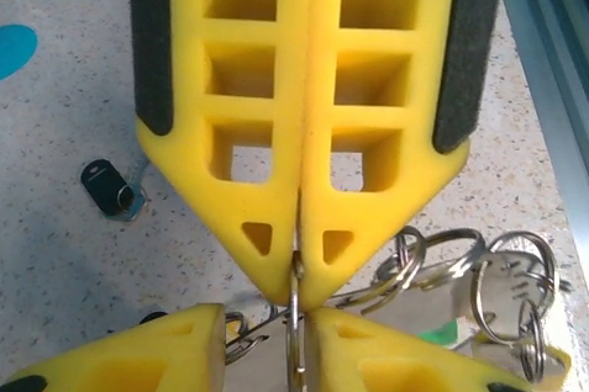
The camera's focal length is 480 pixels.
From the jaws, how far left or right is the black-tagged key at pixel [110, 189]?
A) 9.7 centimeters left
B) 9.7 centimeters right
A)
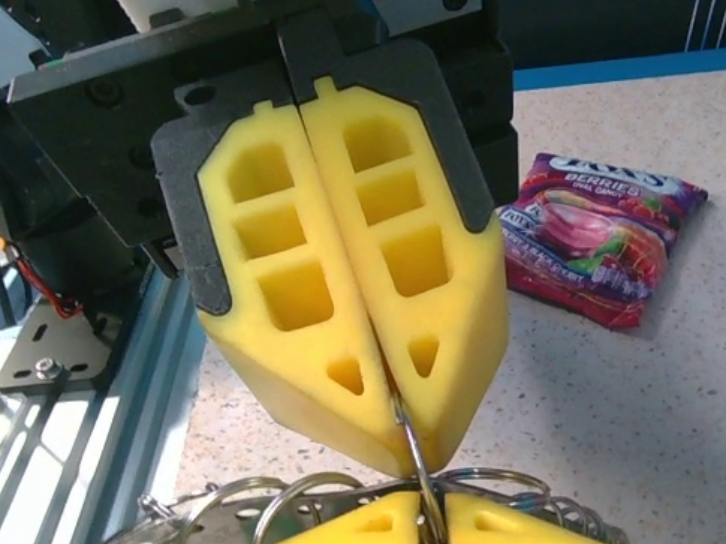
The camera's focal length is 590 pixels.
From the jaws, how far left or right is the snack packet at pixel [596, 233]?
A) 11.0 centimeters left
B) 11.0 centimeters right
B)
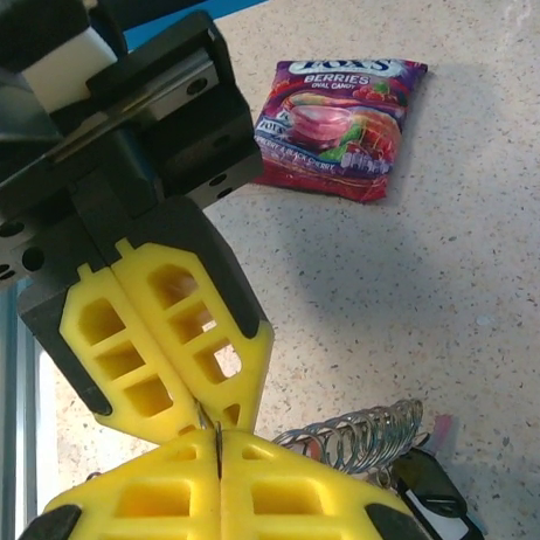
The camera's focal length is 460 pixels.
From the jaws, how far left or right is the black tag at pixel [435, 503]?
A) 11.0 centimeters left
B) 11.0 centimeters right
B)
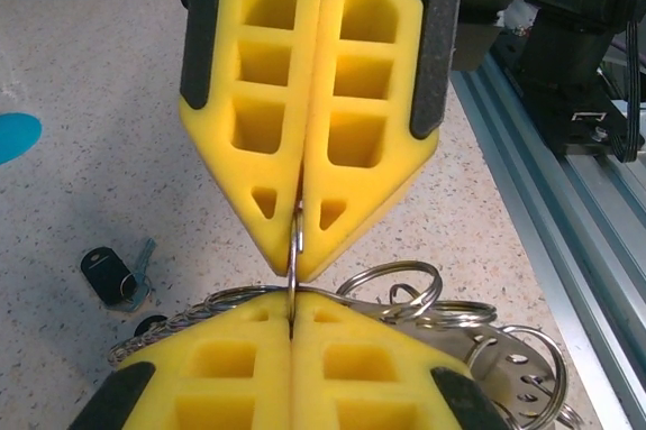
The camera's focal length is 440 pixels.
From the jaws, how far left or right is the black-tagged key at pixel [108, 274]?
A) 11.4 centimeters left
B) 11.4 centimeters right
A)
